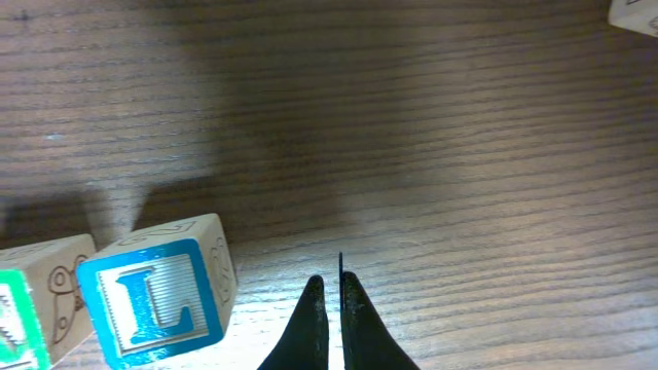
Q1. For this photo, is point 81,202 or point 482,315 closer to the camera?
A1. point 81,202

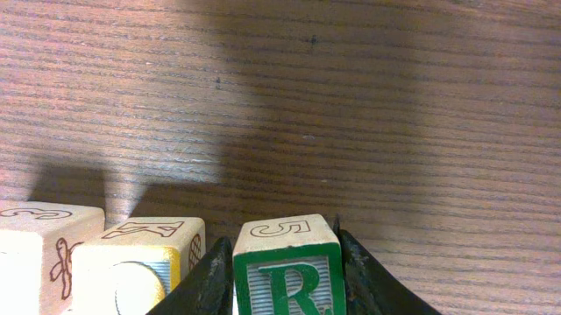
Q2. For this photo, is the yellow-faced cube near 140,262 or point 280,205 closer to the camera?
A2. yellow-faced cube near 140,262

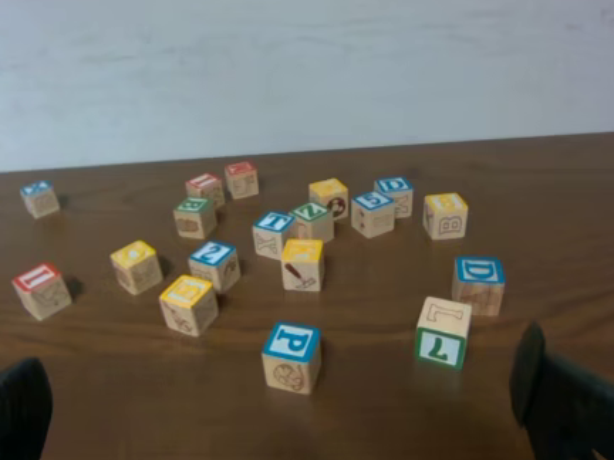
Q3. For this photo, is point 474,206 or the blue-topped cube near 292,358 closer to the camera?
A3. blue-topped cube near 292,358

